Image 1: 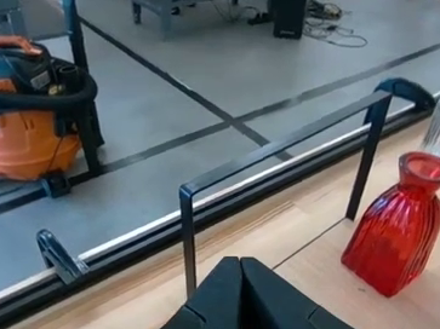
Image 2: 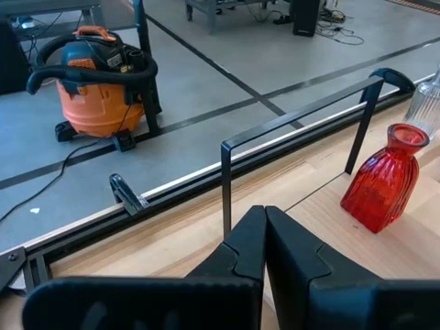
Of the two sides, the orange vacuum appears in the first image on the left.
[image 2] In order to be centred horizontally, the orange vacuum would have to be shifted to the right.
